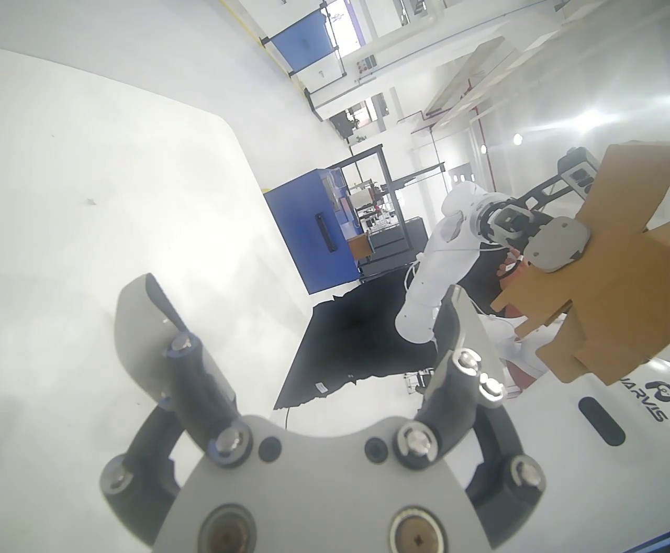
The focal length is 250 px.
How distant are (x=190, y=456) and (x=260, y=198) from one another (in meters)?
0.60

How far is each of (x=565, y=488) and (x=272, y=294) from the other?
571 mm

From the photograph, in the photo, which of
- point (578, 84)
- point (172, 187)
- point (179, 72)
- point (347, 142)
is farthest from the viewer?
point (347, 142)

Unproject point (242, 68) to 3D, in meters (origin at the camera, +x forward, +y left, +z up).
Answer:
(2.792, 0.967, 2.412)

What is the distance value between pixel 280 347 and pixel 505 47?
25.032 ft

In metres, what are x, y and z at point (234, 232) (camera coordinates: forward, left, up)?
(0.529, 0.194, 0.094)

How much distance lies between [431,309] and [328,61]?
6350 mm

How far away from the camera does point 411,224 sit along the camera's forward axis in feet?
14.73

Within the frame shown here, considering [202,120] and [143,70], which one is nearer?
[202,120]

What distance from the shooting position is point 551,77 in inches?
168.33

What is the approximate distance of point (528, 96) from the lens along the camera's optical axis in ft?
15.96

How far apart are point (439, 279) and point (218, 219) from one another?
0.47 meters

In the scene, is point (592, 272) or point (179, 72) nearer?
point (592, 272)

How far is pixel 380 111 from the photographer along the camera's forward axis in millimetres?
6605

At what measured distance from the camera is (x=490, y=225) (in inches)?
13.93

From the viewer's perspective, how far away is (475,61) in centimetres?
542.6

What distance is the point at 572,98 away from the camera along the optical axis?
4.01 metres

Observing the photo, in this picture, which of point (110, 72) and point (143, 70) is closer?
point (110, 72)

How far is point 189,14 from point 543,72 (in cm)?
620.8

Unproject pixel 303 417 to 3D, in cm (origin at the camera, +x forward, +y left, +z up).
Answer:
(181.8, 16.0, -103.4)

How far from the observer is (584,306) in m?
0.21

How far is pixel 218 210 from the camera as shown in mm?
501

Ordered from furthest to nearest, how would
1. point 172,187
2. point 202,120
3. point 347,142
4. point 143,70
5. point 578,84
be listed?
point 347,142 > point 578,84 > point 143,70 > point 202,120 > point 172,187
